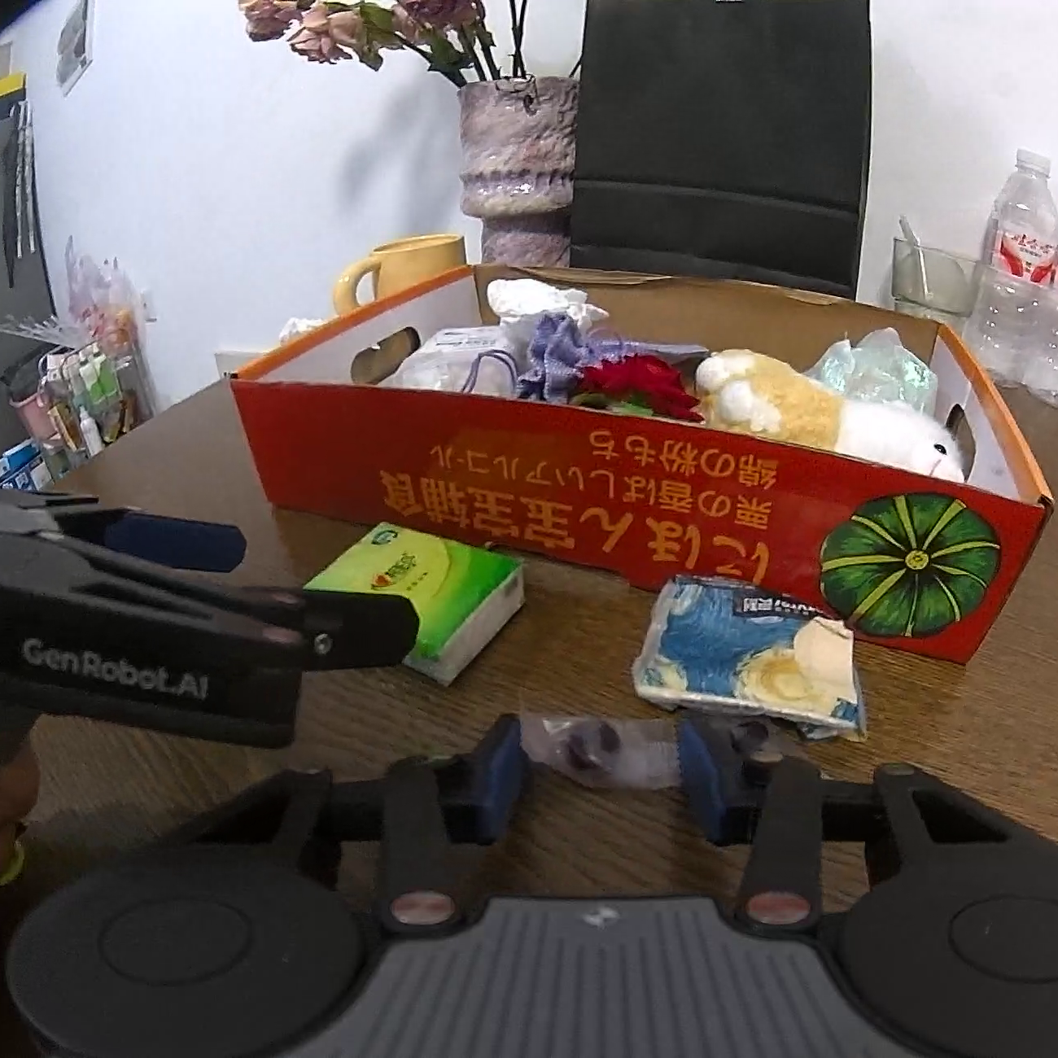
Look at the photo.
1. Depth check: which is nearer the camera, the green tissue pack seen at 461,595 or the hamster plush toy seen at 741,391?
green tissue pack
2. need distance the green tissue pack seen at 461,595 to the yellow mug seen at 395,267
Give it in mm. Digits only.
446
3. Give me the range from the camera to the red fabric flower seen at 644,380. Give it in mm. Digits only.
273
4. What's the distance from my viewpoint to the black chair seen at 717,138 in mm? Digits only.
388
